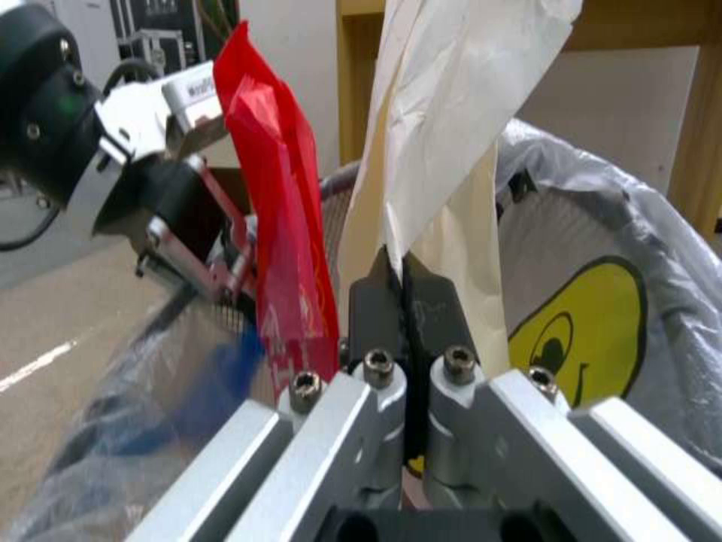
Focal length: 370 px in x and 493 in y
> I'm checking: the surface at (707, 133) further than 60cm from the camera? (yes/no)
Yes.
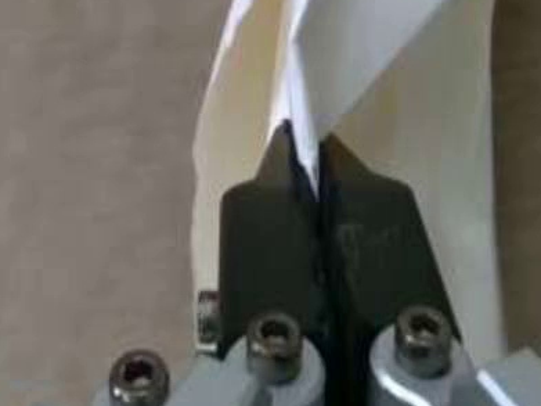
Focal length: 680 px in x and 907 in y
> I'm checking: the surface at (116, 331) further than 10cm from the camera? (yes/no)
Yes.
